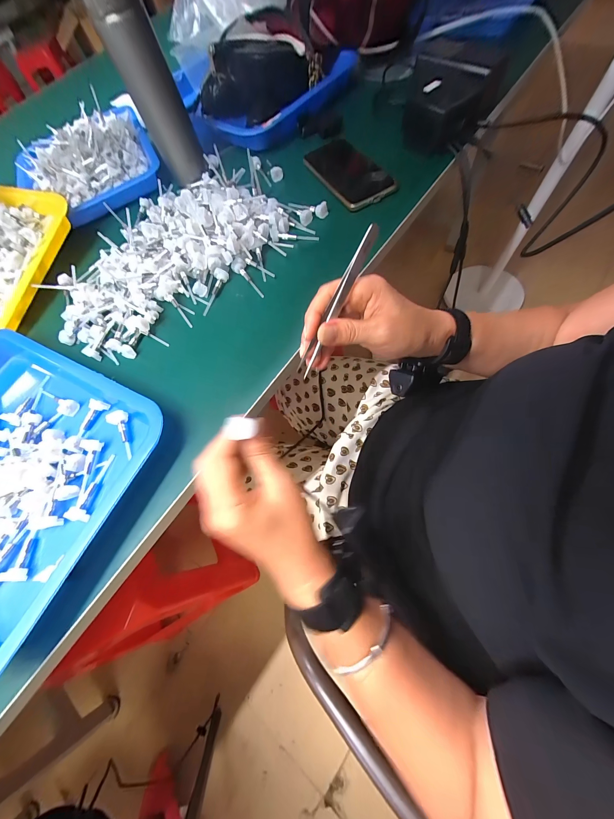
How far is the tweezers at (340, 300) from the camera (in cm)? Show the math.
Edges: (376, 224), (298, 372)
Actual size across the view ≈ 14.5 cm
Apparent size = √((376 − 298)² + (372 − 224)²) = 167 px
Focal length ≈ 270 px
Depth = focal length × actual size ÷ apparent size = 270 × 14.5 ÷ 167 = 23.4 cm
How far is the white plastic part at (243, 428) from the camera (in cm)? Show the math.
Edges: (222, 428), (260, 428)
Actual size across the view ≈ 3.0 cm
Apparent size = 260 − 222 = 38 px
Depth = focal length × actual size ÷ apparent size = 270 × 3.0 ÷ 38 = 21.3 cm
